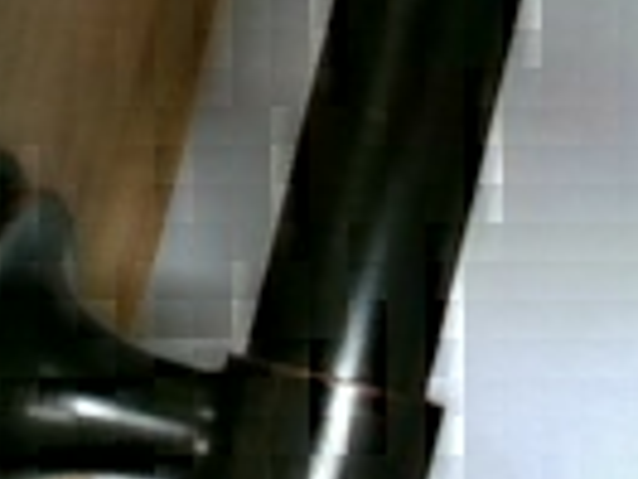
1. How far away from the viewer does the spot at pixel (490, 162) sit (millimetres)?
Approximately 247 mm.
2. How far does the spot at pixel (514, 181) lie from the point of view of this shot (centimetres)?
Approximately 24.6 cm.
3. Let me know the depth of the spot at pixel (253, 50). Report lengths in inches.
Approximately 9.8 in.
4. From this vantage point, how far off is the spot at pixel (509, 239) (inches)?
Approximately 9.7 in.
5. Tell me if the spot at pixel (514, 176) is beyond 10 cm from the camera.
Yes.
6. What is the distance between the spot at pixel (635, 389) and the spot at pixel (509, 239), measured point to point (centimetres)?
Approximately 3.1 cm.
